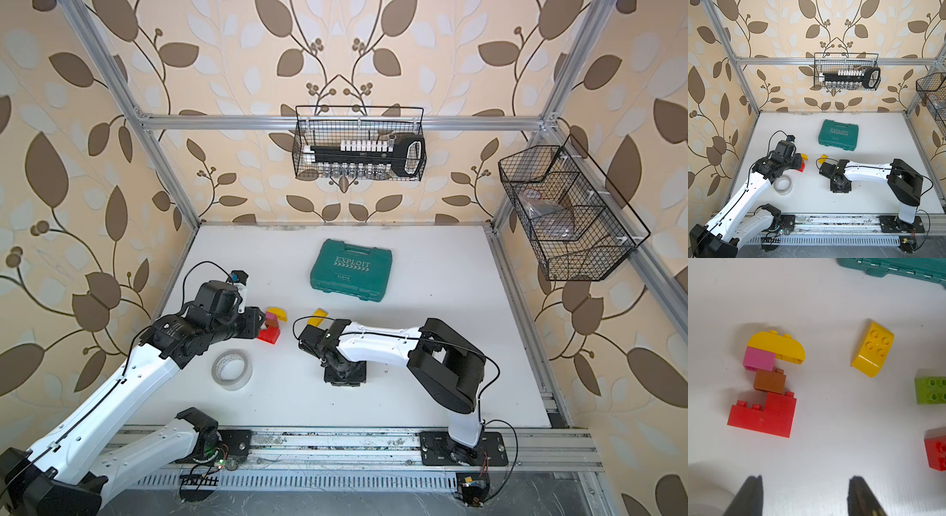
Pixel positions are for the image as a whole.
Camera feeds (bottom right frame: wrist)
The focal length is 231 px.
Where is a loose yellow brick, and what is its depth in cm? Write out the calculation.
Position in the image: (871, 348)
Endpoints: (859, 344), (887, 355)
Span in pixels = sqrt((887 - 859)^2 + (355 - 344)^2) = 30 px
Actual span: about 3.5 cm
Depth = focal length * actual span / span in pixels = 231 * 3.5 / 30 = 26.9 cm
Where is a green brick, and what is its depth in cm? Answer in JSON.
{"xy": [933, 390], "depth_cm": 28.3}
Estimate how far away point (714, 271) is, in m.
0.284
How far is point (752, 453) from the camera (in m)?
0.253
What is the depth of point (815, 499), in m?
0.254
